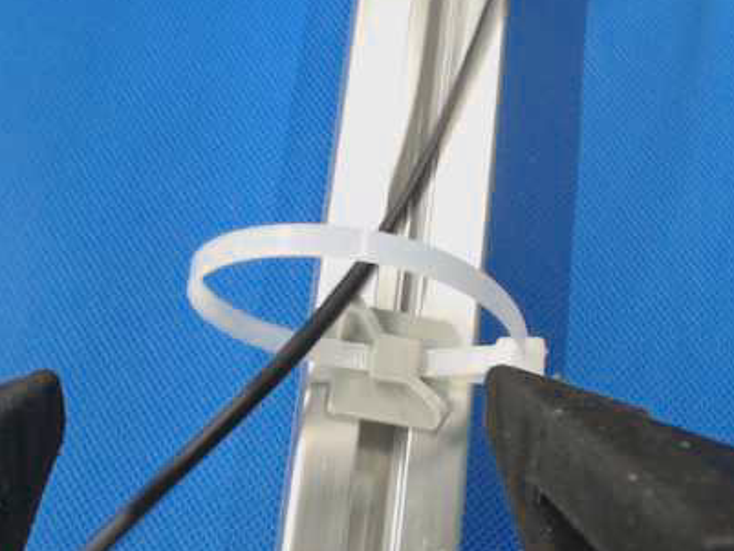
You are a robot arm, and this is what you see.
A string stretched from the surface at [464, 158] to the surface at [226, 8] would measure 7.6 cm.
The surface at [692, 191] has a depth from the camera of 26.0 cm.
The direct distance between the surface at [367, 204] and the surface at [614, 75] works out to 8.0 cm.
